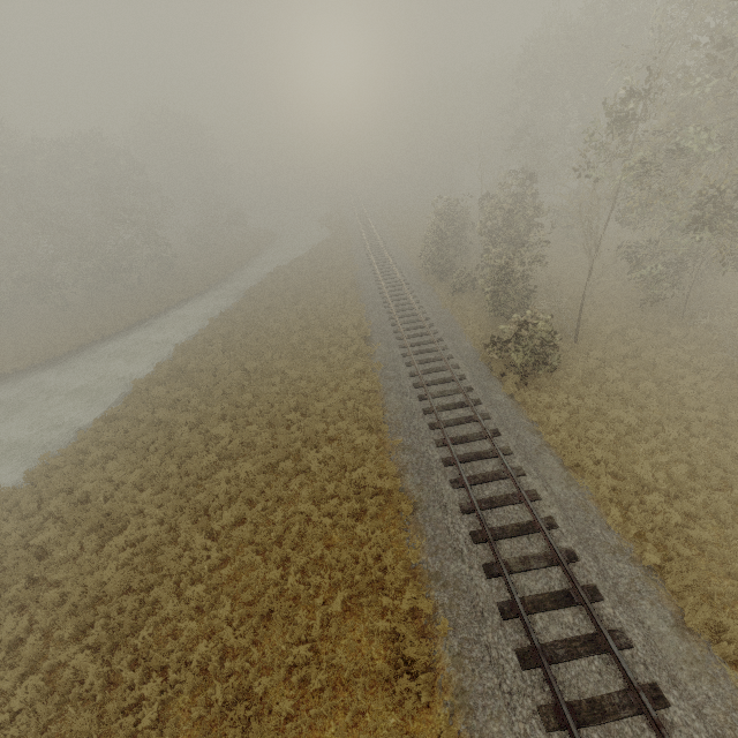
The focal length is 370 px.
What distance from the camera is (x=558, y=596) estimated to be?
9062mm

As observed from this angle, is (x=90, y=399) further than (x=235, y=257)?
No

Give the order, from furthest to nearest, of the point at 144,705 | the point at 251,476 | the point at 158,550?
the point at 251,476 → the point at 158,550 → the point at 144,705

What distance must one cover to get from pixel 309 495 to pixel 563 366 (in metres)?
13.2

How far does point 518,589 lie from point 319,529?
5.99 meters

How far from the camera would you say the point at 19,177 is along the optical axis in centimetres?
3173

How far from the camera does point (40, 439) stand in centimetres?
1978

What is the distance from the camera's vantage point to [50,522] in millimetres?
14102

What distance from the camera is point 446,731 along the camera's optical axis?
24.7ft

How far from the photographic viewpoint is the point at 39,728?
8.88 metres

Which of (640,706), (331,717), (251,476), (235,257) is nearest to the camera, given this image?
(640,706)

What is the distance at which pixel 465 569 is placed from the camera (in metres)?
10.1

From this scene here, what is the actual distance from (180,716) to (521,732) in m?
7.69

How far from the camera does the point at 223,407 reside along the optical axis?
1900 centimetres

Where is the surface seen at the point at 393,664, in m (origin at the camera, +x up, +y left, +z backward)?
(-7.21, -0.60, -9.00)

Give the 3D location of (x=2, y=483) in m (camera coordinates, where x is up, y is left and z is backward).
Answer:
(-5.31, 16.94, -17.08)

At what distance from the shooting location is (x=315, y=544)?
11641 millimetres

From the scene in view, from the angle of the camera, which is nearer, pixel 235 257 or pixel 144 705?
pixel 144 705

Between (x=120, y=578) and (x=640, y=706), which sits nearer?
(x=640, y=706)
